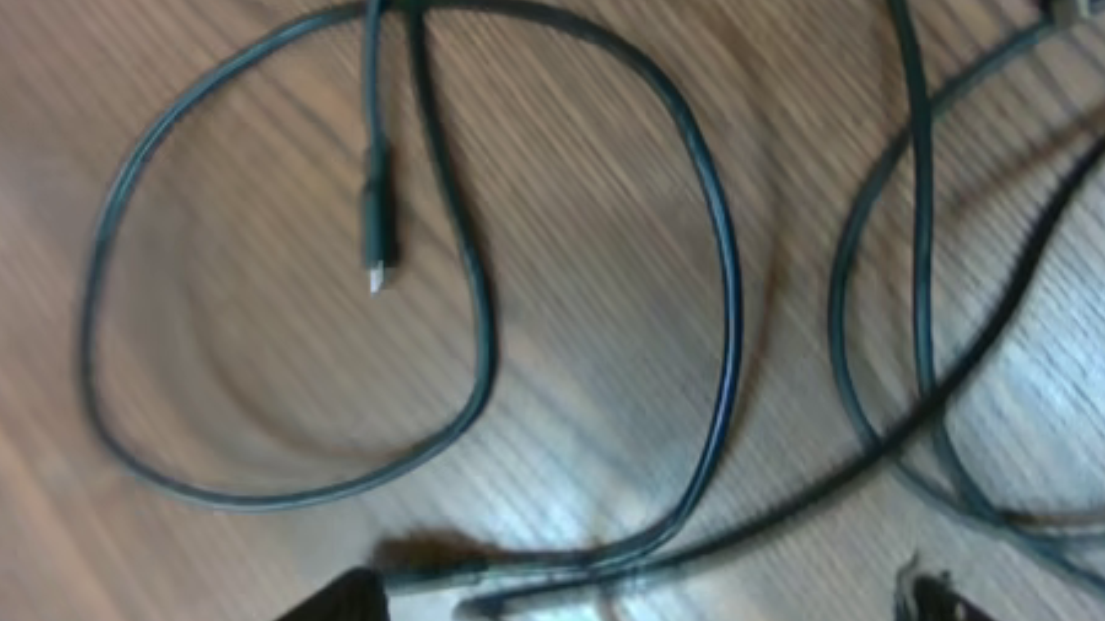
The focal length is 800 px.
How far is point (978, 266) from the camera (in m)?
0.194
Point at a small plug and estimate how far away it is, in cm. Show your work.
Location: (381, 234)
Edges: (379, 153), (379, 290)
Span in pixels = 290 − 153 = 137 px
Actual span ≈ 4.0 cm
Depth = focal length × actual span ÷ span in pixels = 800 × 4.0 ÷ 137 = 23.4 cm
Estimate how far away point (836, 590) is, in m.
0.215
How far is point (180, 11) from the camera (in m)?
0.246
